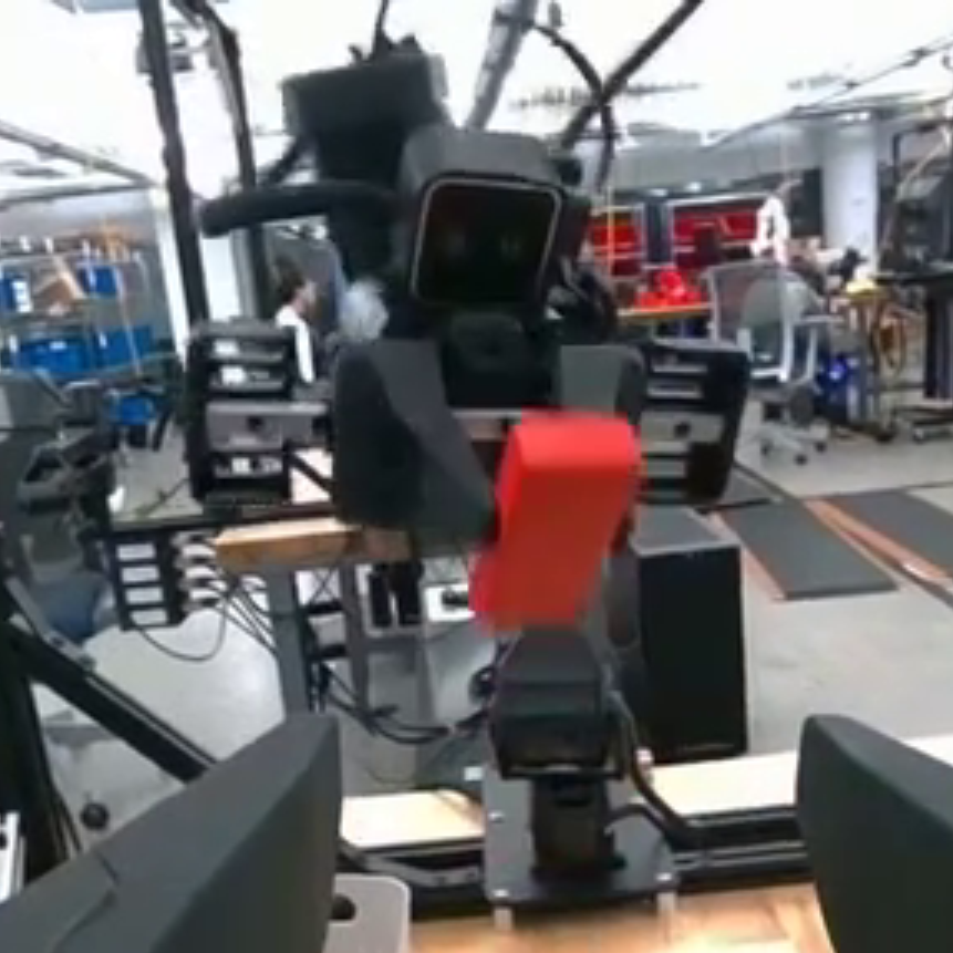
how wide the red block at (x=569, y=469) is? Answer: 32mm
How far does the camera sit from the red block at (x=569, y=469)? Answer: 275mm
